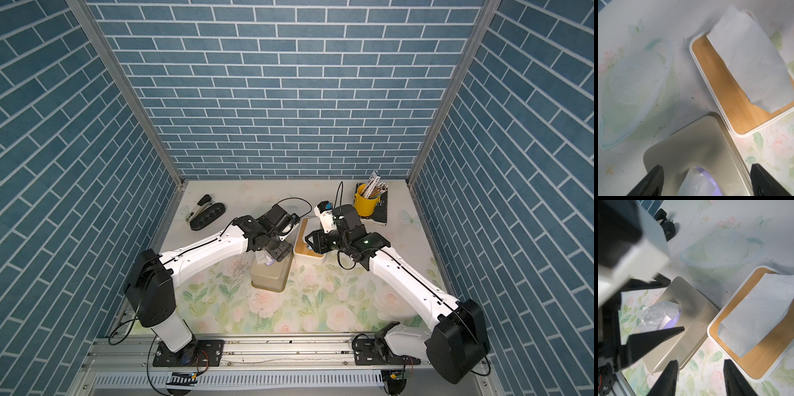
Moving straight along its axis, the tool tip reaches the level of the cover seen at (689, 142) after 0.041 m.
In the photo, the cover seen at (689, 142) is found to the left of the gripper.
